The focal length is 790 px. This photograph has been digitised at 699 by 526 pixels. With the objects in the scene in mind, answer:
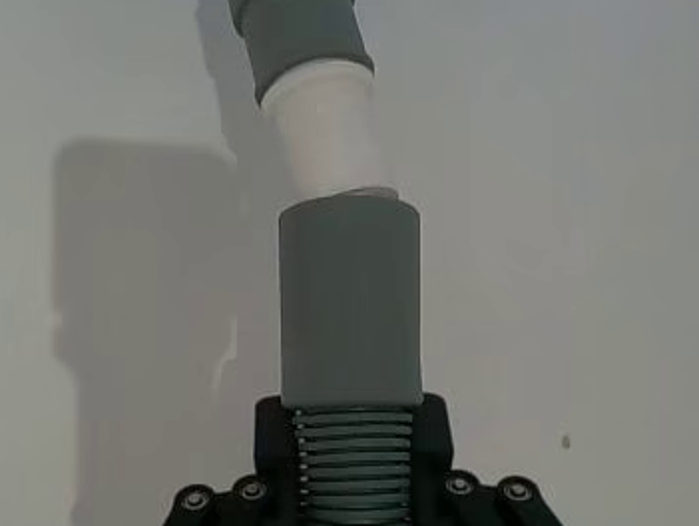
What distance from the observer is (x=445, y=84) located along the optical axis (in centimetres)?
32.5

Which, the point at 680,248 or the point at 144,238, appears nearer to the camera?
the point at 144,238

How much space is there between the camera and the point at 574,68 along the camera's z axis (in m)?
0.37

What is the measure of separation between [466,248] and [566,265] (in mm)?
56

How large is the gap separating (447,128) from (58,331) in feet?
0.57

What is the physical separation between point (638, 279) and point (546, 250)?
57 mm

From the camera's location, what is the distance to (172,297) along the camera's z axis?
252 millimetres

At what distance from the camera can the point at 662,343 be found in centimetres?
36.6

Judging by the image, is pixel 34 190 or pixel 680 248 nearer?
pixel 34 190

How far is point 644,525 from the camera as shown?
334mm

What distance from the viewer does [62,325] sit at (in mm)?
232

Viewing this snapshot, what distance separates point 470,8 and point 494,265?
11.0 centimetres

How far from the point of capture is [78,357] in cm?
23.2

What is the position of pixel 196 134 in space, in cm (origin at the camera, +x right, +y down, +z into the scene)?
(-5.2, -4.3, 26.8)

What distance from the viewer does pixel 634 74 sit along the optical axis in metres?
0.39

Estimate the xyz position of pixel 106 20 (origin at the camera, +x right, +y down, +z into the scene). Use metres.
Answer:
(-0.080, -0.079, 0.259)

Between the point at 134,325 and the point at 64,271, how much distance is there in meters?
0.03

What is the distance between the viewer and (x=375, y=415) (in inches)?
6.11

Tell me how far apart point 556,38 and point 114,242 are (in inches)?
8.96

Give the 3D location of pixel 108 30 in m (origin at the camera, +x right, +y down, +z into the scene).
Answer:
(-0.079, -0.075, 0.258)

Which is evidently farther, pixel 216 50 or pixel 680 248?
pixel 680 248
